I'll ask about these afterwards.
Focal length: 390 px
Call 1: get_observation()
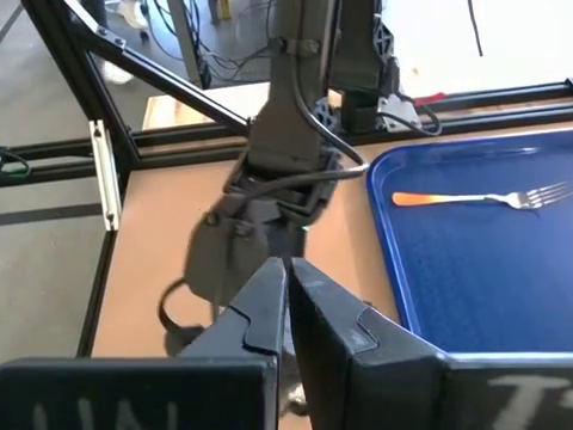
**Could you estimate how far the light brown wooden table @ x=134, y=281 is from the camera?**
48.7 cm.

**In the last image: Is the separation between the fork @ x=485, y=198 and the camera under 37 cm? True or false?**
False.

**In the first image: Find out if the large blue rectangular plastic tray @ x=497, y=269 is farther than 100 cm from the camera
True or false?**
False.

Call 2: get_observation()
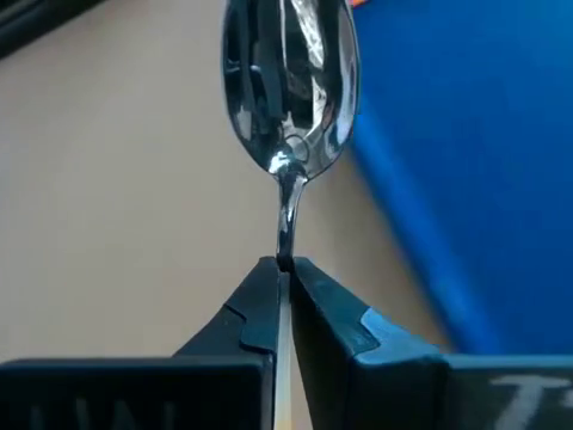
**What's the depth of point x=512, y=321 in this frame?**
20.1 cm.

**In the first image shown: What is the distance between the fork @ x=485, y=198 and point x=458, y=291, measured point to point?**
14.8 cm.

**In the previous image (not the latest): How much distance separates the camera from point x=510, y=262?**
47.6 cm.

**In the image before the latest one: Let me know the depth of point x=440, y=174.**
56.3 cm.

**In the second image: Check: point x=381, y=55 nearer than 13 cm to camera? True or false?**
False.

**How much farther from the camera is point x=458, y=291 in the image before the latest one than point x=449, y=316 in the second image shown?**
25.9 cm.

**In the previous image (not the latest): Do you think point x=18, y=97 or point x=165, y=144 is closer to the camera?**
Point x=165, y=144.

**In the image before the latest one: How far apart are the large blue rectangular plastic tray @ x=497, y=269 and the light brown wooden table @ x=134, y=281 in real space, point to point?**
44.3 cm.

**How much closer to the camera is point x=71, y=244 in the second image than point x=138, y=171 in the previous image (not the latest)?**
35.1 cm.

